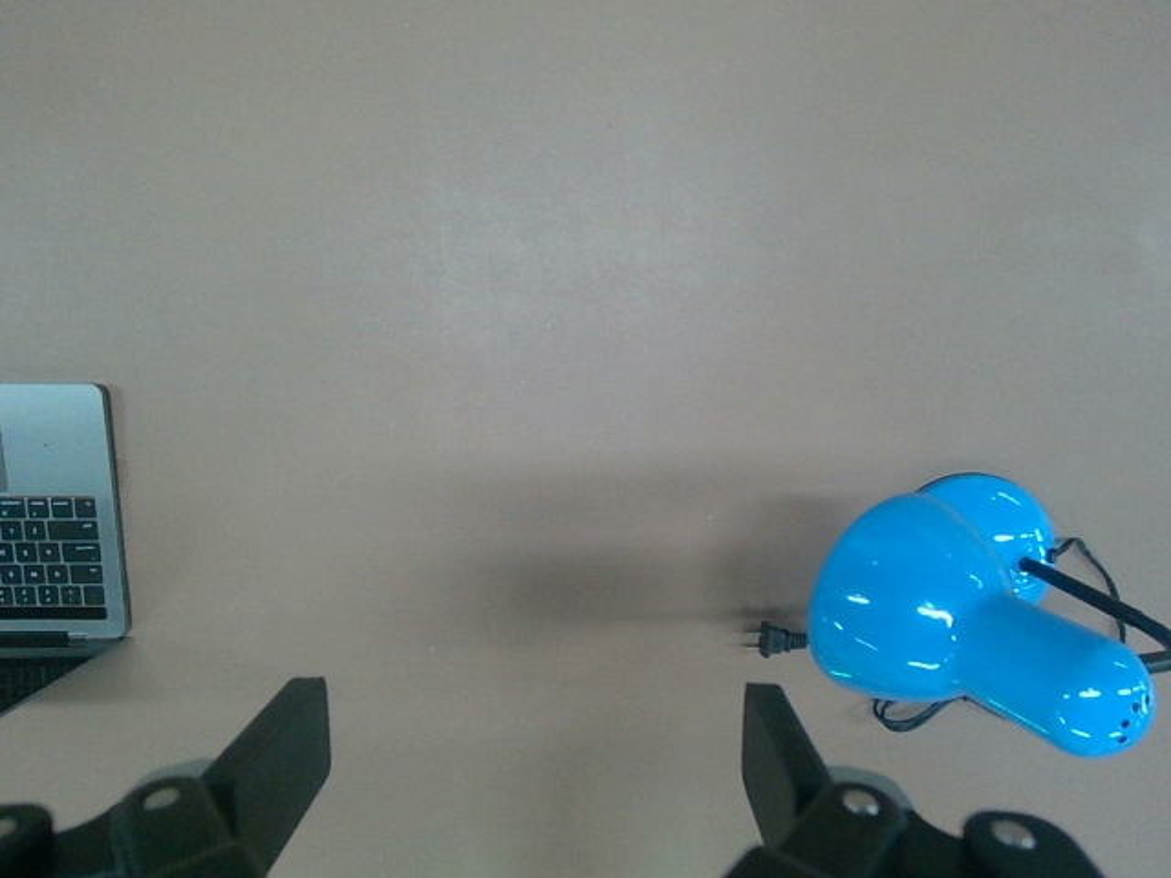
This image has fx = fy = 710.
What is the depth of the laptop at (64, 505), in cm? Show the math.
Actual size: about 22.3 cm
Opposite edges: (64, 385), (64, 672)
Size in pixels = 672 - 385 = 287 px
Depth = focal length * actual size / size in pixels = 710 * 22.3 / 287 = 55.2 cm
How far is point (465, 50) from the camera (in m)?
0.529
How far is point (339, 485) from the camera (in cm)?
57.5
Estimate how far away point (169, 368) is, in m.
0.561
